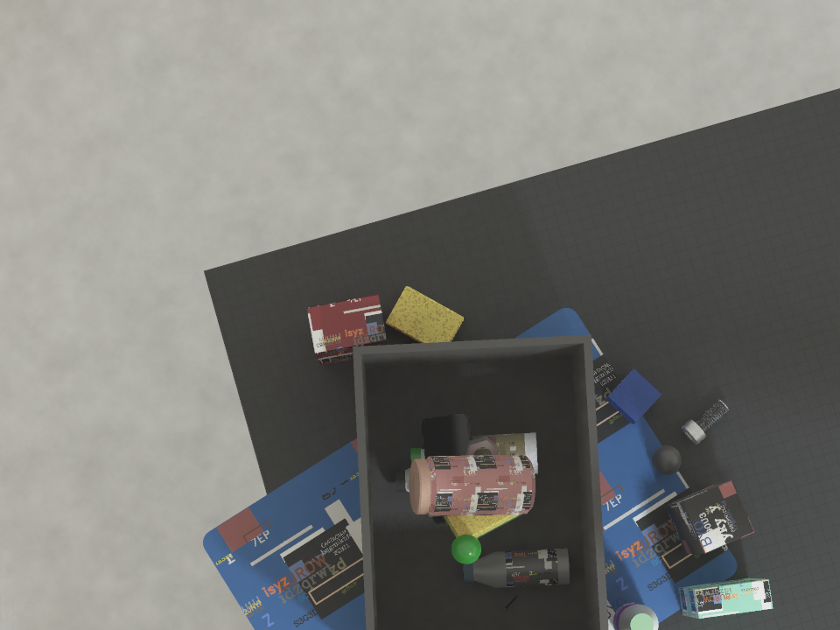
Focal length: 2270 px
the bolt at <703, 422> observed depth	10.0 feet
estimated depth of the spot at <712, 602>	9.4 feet
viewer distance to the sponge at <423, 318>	10.0 feet
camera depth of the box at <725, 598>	9.4 feet
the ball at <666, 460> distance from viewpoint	9.9 feet
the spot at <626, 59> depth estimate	13.1 feet
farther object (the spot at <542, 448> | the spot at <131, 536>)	The spot at <131, 536>
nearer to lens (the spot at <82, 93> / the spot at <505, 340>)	The spot at <505, 340>
